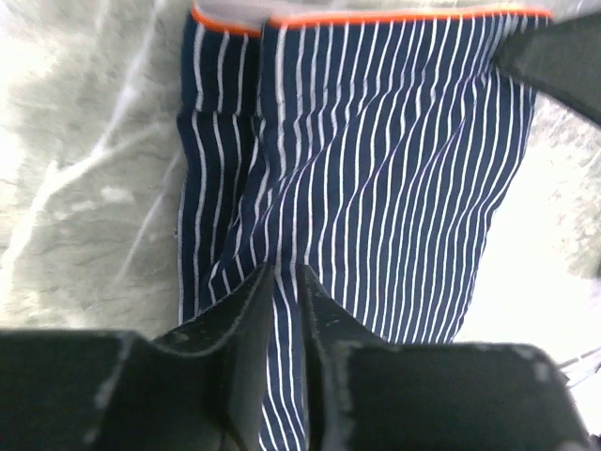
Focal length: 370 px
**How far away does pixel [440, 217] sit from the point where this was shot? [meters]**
about 0.188 meters

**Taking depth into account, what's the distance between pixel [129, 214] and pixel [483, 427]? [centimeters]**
about 11.3 centimeters

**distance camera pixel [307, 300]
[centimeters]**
about 10.2 centimeters

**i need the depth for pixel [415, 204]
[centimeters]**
about 17.5 centimeters

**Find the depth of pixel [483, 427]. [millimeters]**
about 29 millimeters

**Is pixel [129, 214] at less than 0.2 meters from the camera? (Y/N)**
Y

